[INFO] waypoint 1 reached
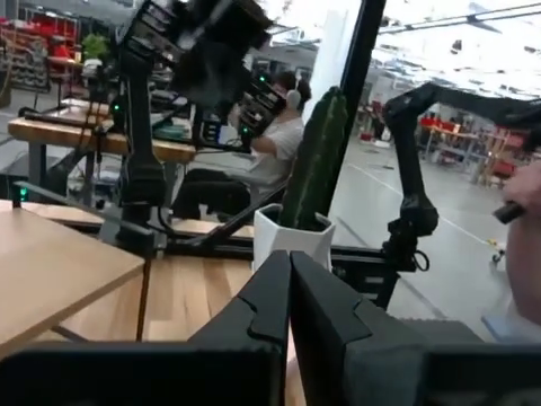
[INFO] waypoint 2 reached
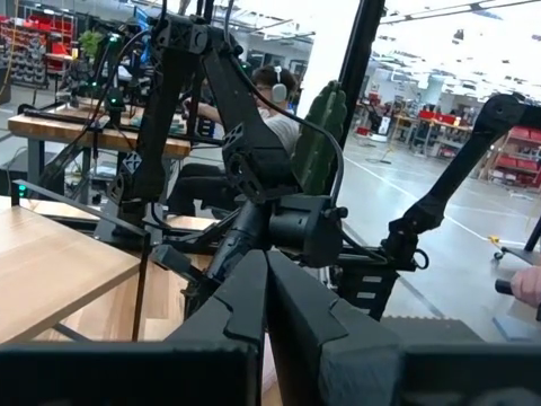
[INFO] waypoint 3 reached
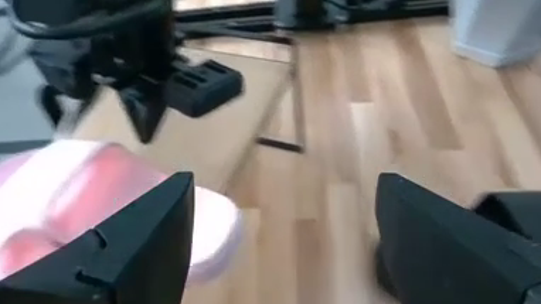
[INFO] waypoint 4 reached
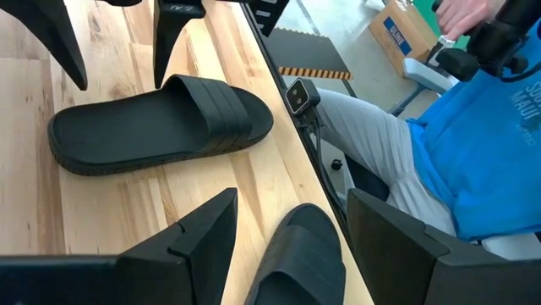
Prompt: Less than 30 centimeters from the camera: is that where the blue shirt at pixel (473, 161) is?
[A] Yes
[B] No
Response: [B]

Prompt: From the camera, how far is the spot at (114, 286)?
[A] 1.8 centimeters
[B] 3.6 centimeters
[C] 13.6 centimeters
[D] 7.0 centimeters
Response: [B]

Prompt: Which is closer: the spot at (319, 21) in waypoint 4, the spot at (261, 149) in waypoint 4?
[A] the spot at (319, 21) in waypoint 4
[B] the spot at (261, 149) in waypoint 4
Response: [B]

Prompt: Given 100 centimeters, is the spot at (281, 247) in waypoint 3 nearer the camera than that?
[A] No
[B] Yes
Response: [B]

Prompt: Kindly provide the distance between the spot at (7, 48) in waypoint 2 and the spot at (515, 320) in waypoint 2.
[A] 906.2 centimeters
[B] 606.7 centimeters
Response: [B]

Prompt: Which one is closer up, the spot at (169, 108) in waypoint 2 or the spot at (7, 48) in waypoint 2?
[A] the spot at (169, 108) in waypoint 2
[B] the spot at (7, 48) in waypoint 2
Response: [A]

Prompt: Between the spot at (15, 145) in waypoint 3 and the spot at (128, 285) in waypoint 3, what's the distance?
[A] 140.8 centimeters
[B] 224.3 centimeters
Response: [B]

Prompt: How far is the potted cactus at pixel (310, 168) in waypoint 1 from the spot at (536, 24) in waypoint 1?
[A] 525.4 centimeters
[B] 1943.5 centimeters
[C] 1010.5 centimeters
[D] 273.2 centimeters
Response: [A]

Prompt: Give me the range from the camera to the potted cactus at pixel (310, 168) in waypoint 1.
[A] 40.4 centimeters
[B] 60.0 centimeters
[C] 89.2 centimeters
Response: [B]

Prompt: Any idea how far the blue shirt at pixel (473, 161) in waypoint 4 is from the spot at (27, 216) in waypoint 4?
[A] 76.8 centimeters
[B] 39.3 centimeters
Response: [A]

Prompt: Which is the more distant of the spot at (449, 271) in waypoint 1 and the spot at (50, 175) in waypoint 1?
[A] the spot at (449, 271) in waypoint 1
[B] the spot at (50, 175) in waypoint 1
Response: [A]

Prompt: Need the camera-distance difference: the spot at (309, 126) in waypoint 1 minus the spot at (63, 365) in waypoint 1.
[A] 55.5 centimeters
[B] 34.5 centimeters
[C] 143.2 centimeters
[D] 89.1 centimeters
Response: [A]

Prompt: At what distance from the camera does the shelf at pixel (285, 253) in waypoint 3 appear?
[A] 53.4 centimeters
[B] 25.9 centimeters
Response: [A]

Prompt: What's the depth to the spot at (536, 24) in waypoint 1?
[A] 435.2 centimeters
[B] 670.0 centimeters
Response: [A]

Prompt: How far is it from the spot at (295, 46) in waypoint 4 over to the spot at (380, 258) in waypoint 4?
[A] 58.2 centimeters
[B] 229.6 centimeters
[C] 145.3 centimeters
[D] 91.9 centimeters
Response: [B]

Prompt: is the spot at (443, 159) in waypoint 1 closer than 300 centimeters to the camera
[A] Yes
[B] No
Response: [B]

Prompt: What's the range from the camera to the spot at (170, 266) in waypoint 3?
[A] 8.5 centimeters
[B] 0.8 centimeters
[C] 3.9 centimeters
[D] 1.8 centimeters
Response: [A]

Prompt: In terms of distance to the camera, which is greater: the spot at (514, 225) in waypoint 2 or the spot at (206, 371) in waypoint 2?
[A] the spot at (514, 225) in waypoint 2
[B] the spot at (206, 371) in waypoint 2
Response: [A]

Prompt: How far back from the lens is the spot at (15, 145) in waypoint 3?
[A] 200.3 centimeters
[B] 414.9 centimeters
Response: [A]

